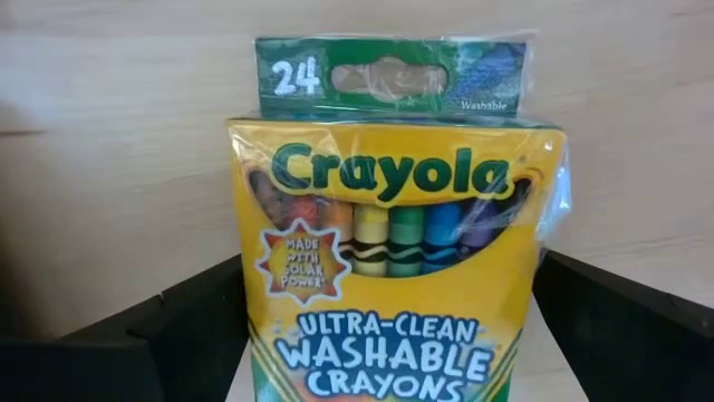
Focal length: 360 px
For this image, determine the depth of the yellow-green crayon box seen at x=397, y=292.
approx. 80 millimeters
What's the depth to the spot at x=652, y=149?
approx. 100 millimeters
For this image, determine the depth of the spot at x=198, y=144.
approx. 103 millimeters
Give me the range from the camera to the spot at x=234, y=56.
approx. 95 millimeters
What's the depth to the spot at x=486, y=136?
approx. 72 millimeters
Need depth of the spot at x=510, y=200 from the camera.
approx. 75 millimeters
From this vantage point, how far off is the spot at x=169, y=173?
approx. 106 millimeters
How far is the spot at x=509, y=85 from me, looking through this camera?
approx. 93 millimeters
